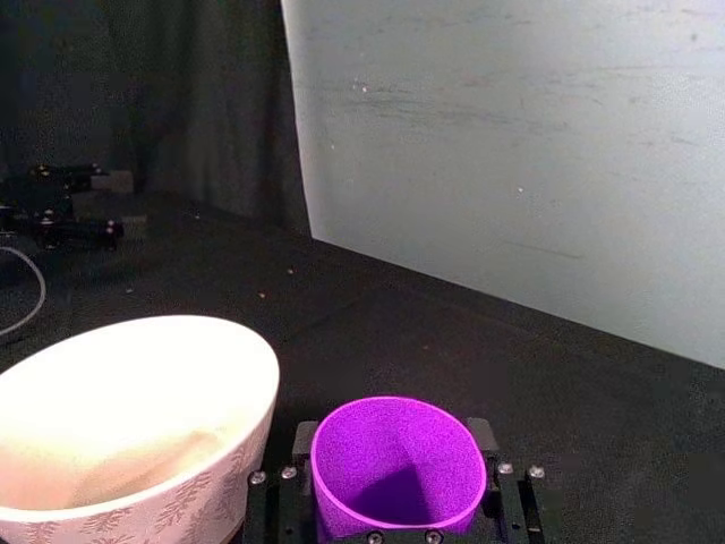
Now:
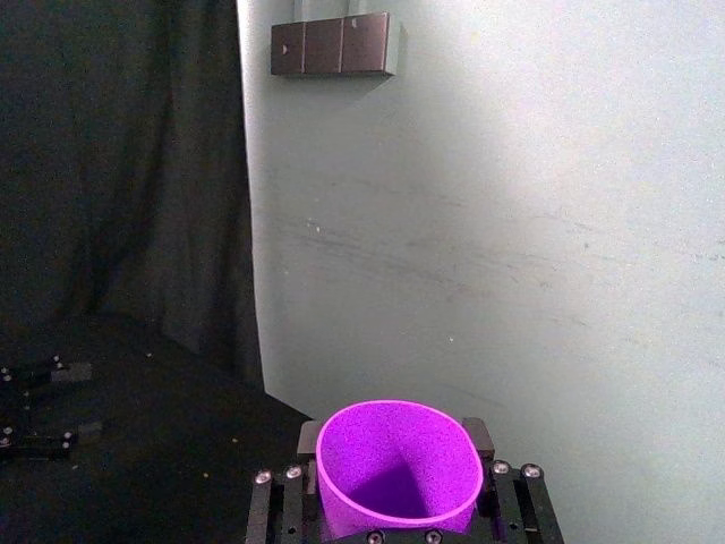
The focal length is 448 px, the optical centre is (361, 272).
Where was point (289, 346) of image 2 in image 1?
[341, 228]
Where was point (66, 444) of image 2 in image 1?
[110, 230]
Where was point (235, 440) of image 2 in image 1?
[289, 270]
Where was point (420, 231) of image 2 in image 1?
[482, 66]
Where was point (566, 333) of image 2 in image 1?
[662, 157]
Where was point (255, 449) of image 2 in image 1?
[311, 276]
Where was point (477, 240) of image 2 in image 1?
[551, 62]
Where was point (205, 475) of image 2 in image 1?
[259, 295]
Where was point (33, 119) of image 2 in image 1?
out of view
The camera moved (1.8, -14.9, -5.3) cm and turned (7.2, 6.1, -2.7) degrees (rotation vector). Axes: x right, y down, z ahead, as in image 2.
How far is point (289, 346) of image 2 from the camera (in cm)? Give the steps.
Match in image 1: (341, 228)
Lens distortion: small
Without the rotation = (341, 228) rotated by (-7.2, -6.1, 2.7) degrees = (294, 282)
Disparity in y = 282 − 346 = -64 px
Pixels from centre = 282 − 272 = 10 px
Depth = (focal length × move down − pixels from centre × move ahead) / disparity = (448 × (-14.9) − 10 × (-5.3)) / (-64) = (-6675.2 − (-53)) / (-64) = -6622.2 / (-64) = 103.5 cm
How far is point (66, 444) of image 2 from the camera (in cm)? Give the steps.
Match in image 1: (110, 230)
Lens distortion: small
Without the rotation = (110, 230) rotated by (-7.2, -6.1, 2.7) degrees = (46, 272)
Disparity in y = 272 − 444 = -172 px
Pixels from centre = 272 − 272 = 0 px
Depth = (focal length × move down − pixels from centre × move ahead) / disparity = (448 × (-14.9) − 0 × (-5.3)) / (-172) = (-6675.2 − 0) / (-172) = -6675.2 / (-172) = 38.8 cm
